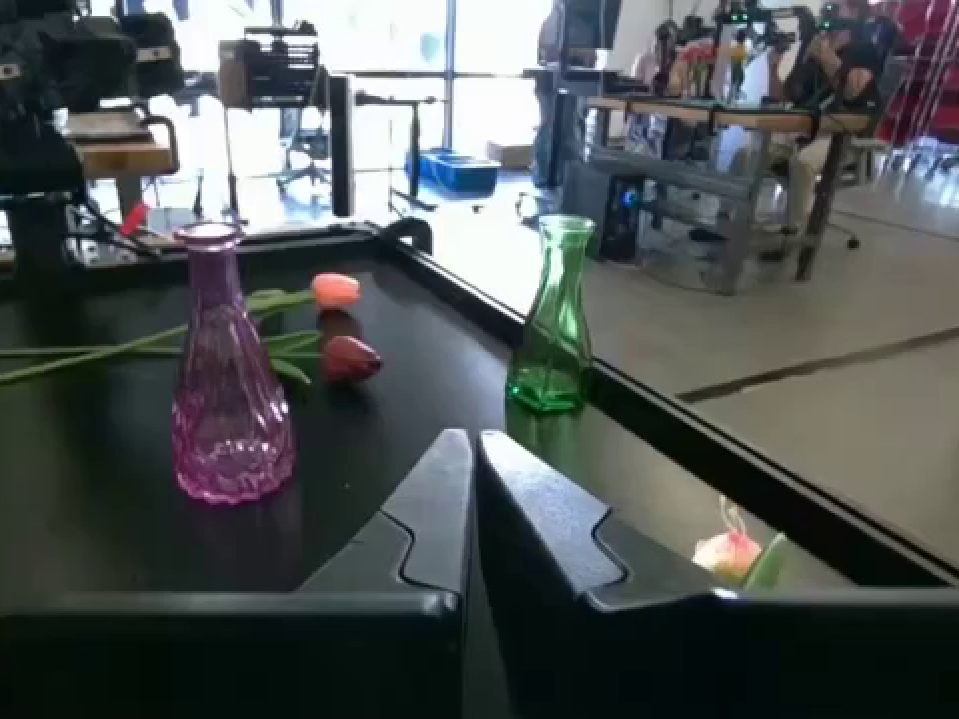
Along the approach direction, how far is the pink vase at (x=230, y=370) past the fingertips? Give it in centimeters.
20.9 cm
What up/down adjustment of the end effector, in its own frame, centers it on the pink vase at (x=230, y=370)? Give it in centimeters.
6.8 cm down
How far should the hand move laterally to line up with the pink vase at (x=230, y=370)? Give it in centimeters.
10.9 cm left
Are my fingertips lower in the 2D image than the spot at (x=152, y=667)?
no
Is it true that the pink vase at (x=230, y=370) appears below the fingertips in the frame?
no
